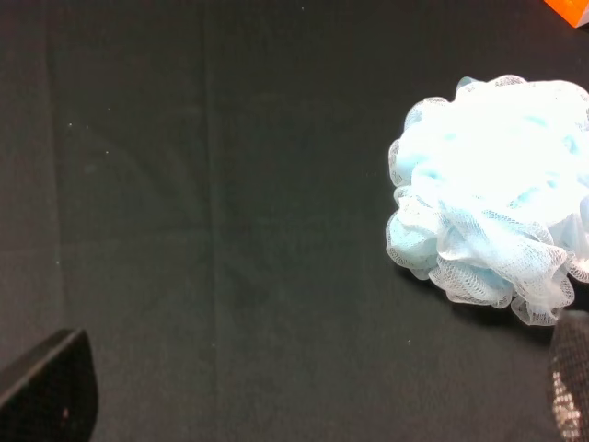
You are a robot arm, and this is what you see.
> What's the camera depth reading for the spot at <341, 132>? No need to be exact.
~17 inches
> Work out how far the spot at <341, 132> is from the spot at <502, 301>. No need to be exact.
~7 inches
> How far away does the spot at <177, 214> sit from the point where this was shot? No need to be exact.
~15 inches
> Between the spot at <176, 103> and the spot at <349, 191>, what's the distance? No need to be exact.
~6 inches
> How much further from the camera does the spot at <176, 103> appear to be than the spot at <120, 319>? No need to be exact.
~4 inches
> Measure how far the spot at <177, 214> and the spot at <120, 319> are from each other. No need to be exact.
~3 inches
